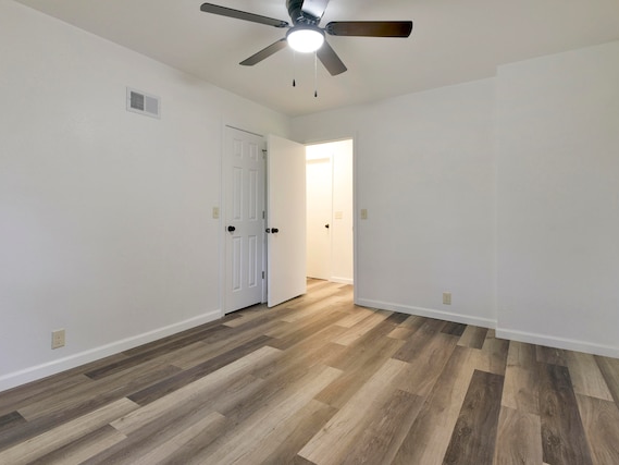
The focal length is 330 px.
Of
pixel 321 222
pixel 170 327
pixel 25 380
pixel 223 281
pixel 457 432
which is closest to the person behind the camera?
pixel 457 432

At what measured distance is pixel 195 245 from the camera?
3.16m

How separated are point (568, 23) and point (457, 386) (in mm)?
2556

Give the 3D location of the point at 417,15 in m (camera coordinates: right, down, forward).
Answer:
(0.71, -1.43, 2.16)

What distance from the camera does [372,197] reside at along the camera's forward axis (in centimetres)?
384

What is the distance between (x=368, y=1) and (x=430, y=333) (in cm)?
268

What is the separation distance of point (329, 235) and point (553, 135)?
11.3 ft

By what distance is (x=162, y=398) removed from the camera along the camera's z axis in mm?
1927

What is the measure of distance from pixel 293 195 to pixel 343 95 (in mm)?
1331

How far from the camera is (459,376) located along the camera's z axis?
224 centimetres

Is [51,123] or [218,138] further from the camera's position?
[218,138]

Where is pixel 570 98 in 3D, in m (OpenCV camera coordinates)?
(2.10, -1.08, 2.67)

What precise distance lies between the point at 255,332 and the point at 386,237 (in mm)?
1803

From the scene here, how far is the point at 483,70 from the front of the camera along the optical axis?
2981mm

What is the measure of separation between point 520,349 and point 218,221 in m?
2.97

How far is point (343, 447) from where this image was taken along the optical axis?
1532 millimetres

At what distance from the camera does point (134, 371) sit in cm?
225

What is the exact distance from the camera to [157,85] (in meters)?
2.80

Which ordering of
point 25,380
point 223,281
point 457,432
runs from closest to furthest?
point 457,432 → point 25,380 → point 223,281

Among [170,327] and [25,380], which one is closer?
[25,380]

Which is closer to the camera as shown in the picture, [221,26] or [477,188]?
[221,26]

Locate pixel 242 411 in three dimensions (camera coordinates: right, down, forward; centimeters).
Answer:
(-38, 99, 181)

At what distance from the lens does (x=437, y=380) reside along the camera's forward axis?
217 centimetres
